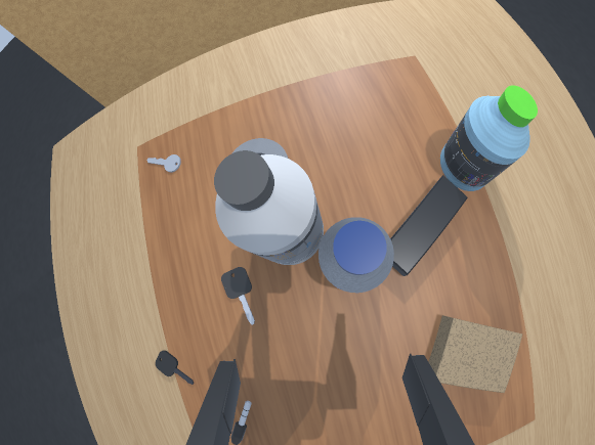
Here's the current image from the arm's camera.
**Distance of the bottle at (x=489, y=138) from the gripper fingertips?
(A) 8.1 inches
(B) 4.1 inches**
A

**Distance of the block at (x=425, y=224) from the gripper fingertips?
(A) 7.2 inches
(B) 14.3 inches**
A

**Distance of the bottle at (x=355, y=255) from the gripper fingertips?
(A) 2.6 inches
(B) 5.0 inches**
A

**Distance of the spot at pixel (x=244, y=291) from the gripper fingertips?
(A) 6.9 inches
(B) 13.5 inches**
A

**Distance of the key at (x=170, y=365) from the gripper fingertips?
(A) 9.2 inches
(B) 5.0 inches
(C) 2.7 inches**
A

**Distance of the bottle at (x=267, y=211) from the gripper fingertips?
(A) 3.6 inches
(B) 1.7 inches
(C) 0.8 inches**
A

